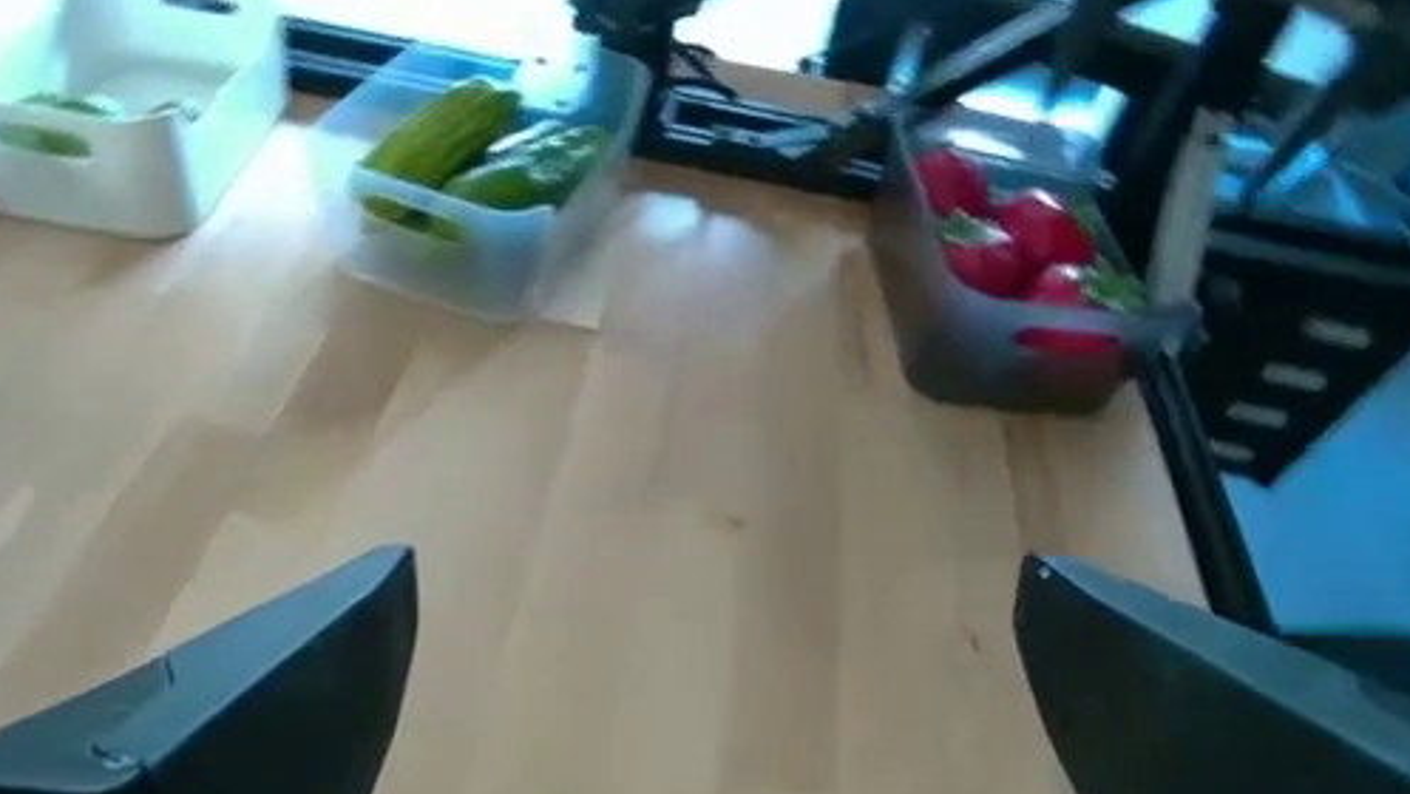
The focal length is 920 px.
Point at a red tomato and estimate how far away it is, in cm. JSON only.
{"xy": [948, 174], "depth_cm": 55.8}
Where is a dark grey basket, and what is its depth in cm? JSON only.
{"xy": [974, 370], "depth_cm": 50.2}
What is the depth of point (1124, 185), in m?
0.612
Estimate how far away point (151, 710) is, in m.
0.069
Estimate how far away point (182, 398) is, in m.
0.455
